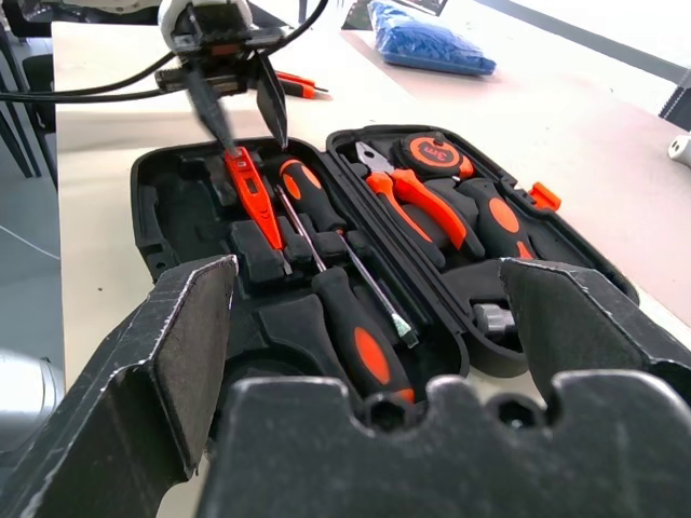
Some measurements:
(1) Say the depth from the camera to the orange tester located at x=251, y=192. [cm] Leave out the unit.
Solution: 29.5
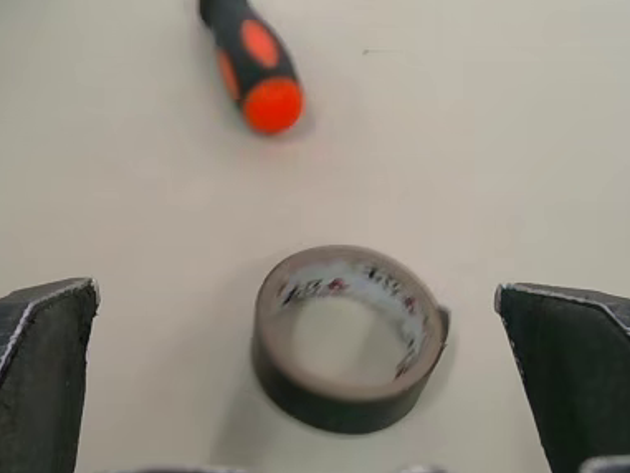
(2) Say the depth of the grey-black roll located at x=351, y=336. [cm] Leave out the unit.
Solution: 18.5
